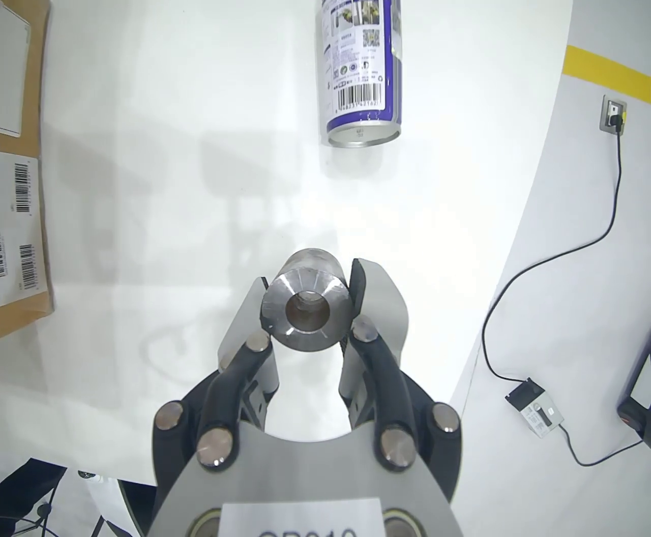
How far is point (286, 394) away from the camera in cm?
21.6

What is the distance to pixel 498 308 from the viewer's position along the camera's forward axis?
80.4 centimetres

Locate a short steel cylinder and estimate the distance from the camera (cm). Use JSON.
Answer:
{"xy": [306, 311], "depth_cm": 10.6}

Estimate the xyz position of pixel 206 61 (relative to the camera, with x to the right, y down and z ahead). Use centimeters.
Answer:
(-7.2, -13.3, 15.2)

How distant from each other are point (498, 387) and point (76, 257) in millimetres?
1201

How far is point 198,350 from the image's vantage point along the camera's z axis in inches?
7.94

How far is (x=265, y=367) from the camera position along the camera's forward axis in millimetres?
84

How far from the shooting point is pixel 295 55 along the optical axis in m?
0.153

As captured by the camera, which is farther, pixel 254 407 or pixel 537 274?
pixel 537 274

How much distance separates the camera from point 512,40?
15.4 cm

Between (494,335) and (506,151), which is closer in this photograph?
(506,151)

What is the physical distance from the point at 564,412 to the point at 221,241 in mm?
1496

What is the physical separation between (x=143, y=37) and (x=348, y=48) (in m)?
0.137

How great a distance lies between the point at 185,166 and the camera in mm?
167

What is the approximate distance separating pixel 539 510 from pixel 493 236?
1887mm

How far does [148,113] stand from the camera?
6.22 inches

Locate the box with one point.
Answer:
(20, 231)

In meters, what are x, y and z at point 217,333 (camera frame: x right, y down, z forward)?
(-0.080, 0.056, 0.199)

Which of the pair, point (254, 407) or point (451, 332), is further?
point (451, 332)

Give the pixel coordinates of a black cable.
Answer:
(618, 127)
